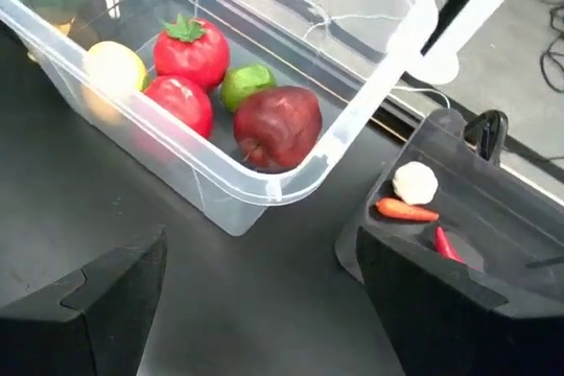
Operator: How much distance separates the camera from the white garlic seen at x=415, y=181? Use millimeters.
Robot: Estimated at 299mm.
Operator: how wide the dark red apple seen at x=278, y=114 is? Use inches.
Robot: 2.9in, roughly.
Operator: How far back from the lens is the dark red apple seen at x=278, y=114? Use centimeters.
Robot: Maybe 26.7cm.
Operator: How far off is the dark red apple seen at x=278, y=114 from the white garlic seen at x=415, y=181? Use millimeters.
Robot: About 139mm.
